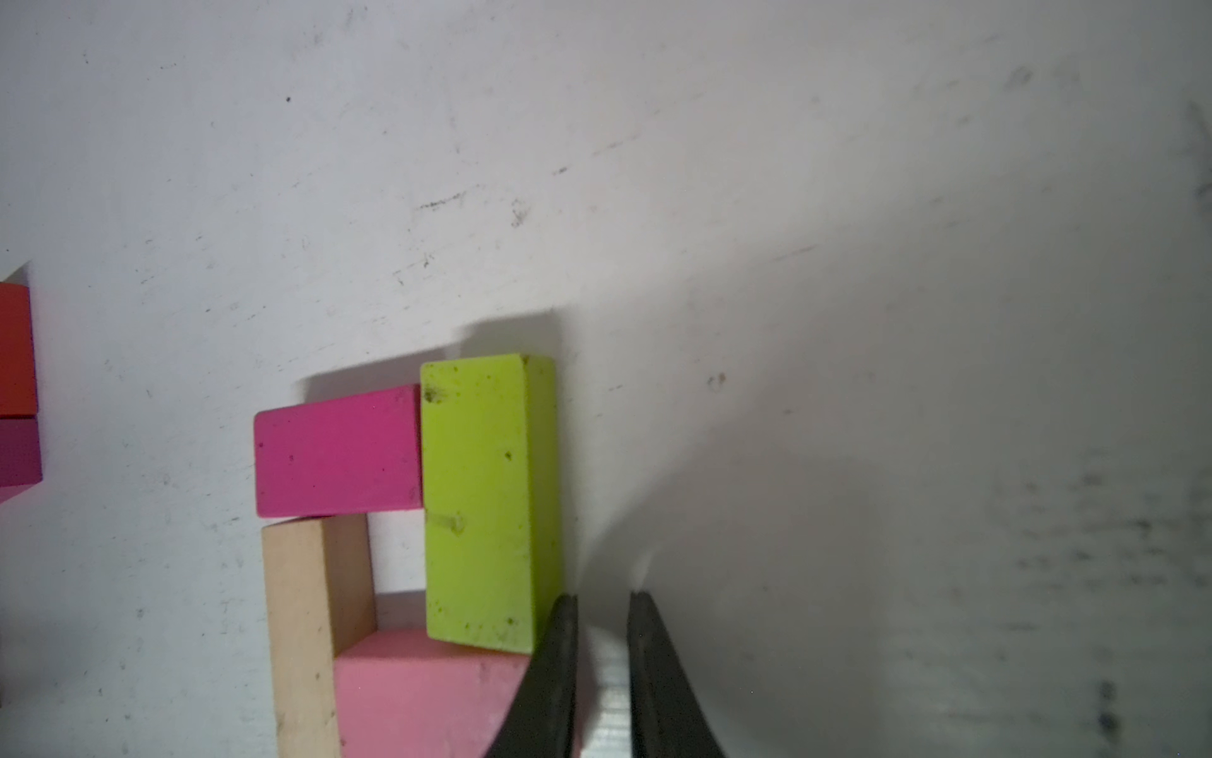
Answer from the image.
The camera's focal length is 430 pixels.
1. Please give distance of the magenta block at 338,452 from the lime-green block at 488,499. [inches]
The real-world distance between the magenta block at 338,452 and the lime-green block at 488,499 is approximately 1.9 inches.
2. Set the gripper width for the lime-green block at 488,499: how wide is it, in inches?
The span of the lime-green block at 488,499 from edge to edge is 1.3 inches.
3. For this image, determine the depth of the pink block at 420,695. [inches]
The distance between the lens and the pink block at 420,695 is 4.0 inches.
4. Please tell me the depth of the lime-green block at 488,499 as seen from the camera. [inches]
The depth of the lime-green block at 488,499 is 3.8 inches.
